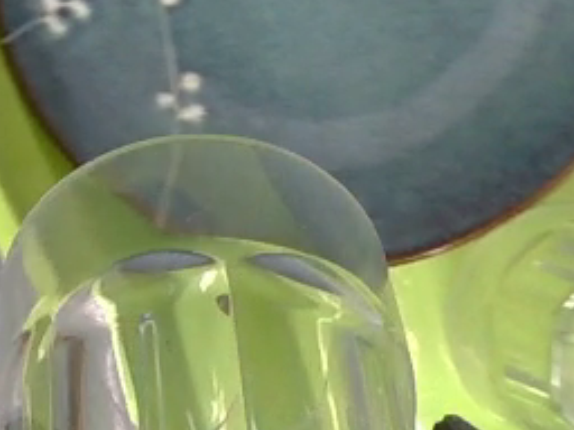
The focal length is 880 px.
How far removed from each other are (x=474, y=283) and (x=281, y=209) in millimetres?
174

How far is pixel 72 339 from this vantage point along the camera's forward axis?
0.127 metres

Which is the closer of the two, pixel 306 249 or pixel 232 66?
pixel 306 249

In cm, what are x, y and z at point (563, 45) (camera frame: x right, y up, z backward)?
(8.3, 5.0, -27.8)

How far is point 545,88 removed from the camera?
0.277 m

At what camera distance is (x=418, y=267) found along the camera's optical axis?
31.3 centimetres

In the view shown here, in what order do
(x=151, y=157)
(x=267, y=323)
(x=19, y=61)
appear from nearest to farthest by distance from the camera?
1. (x=267, y=323)
2. (x=151, y=157)
3. (x=19, y=61)

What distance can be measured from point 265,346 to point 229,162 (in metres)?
0.046

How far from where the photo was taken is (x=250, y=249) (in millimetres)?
143

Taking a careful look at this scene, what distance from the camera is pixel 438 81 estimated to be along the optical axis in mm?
287

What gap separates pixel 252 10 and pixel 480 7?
0.236 ft

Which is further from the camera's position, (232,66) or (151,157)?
(232,66)

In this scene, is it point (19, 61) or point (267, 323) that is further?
point (19, 61)

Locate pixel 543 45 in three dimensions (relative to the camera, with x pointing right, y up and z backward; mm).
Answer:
(78, 51, -280)

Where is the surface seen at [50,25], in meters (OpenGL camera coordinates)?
(-0.075, 0.060, -0.284)

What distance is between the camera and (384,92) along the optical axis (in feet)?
0.947

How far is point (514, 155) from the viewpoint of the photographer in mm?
274

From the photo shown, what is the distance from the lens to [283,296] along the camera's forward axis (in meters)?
0.136

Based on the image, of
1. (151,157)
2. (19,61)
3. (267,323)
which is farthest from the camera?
(19,61)

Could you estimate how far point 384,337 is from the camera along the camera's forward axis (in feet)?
0.471

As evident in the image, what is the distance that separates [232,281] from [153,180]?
0.100ft

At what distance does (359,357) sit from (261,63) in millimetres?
172

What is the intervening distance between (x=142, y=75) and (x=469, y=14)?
10.5 centimetres
